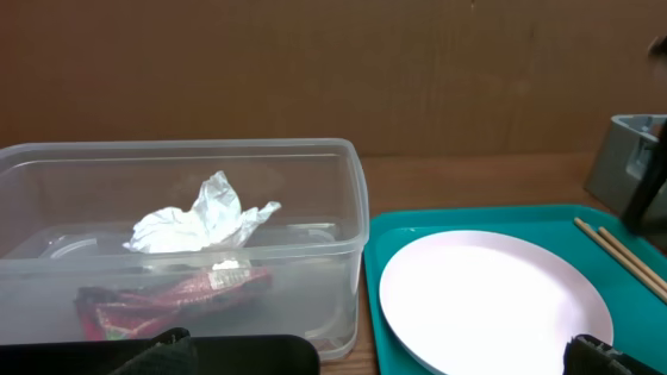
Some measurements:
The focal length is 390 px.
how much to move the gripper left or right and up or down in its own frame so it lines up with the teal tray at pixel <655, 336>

Right by 22.9 centimeters and down by 16.2 centimeters.

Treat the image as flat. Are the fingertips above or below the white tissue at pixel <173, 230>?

Below.

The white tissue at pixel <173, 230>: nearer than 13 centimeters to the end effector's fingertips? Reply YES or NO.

NO.

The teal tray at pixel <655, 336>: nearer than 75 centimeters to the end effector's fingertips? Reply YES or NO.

YES.

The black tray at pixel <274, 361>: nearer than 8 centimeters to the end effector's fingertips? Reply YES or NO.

NO.

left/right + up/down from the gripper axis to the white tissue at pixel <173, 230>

Left by 18.4 centimeters and down by 9.1 centimeters.

